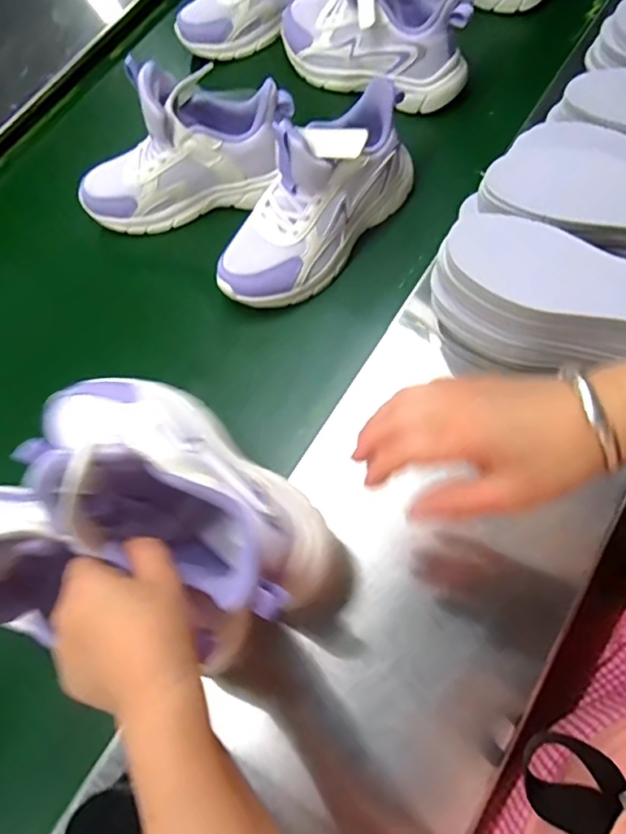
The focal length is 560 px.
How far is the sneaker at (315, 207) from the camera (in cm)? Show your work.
Edge pixels: (399, 92), (218, 288)
Real size across the view ≈ 25.2 cm
Size in pixels = sqrt((399 - 218)^2 + (288 - 92)^2) = 267 px
Depth = focal length * real size / size in pixels = 560 * 25.2 / 267 = 52.9 cm
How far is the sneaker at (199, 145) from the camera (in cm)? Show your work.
Edge pixels: (82, 178), (274, 178)
Real size across the view ≈ 19.7 cm
Size in pixels = 274 - 82 = 192 px
Depth = focal length * real size / size in pixels = 560 * 19.7 / 192 = 57.5 cm
